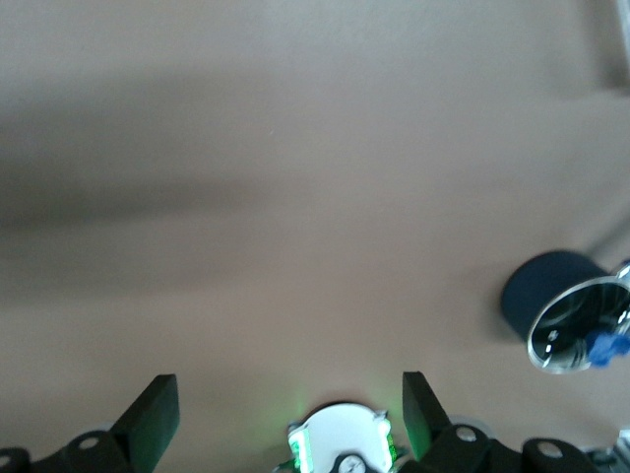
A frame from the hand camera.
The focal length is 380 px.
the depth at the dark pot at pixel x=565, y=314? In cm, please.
58 centimeters from the camera.
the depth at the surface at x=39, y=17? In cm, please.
37 centimeters from the camera.
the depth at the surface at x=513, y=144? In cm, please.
49 centimeters from the camera.
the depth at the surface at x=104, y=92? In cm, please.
41 centimeters from the camera.
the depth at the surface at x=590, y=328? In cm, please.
57 centimeters from the camera.
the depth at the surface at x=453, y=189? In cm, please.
51 centimeters from the camera.
